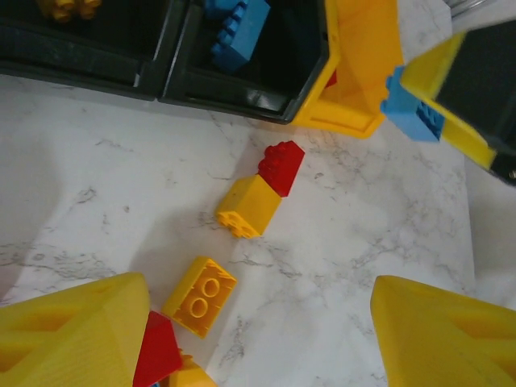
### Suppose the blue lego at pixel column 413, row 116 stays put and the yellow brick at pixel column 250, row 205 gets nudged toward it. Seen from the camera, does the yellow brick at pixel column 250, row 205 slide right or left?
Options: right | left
right

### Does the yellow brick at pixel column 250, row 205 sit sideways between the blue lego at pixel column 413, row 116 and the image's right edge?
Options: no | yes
no

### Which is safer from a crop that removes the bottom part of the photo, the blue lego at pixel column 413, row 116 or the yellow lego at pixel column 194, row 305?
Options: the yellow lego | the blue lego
the blue lego

